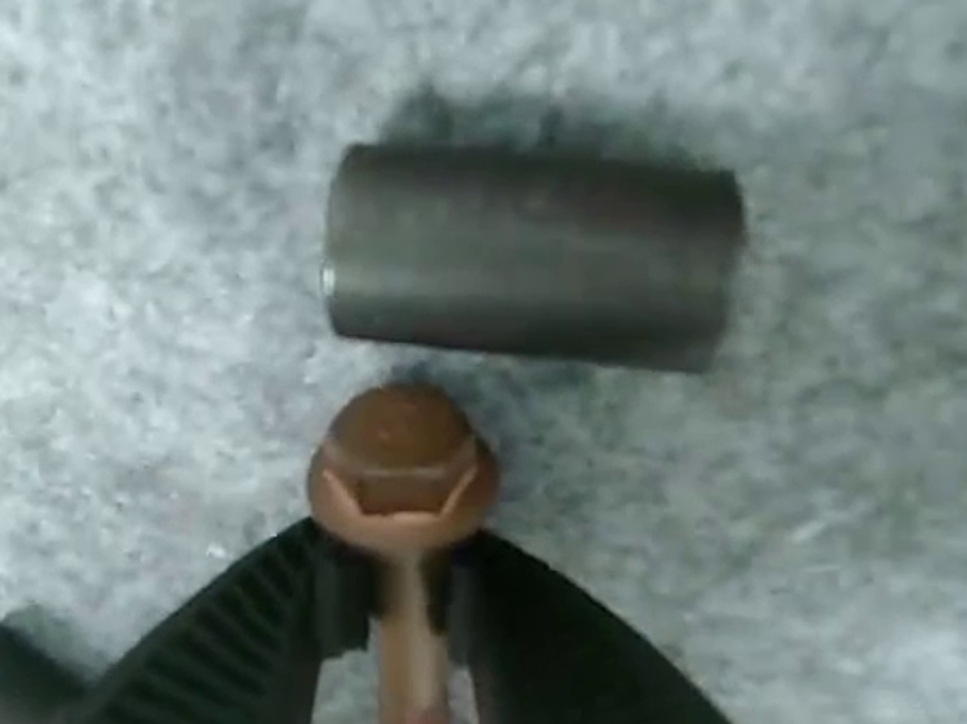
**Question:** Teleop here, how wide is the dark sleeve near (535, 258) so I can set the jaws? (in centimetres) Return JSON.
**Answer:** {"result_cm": 1.9}

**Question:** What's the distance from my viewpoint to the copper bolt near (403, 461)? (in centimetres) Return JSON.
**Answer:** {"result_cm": 10.1}

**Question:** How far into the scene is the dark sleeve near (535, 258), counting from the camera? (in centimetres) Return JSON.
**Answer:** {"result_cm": 8.6}

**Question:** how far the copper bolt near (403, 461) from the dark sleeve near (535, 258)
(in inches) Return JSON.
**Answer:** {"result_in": 1.1}

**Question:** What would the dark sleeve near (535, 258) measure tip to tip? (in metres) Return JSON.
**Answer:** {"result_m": 0.037}

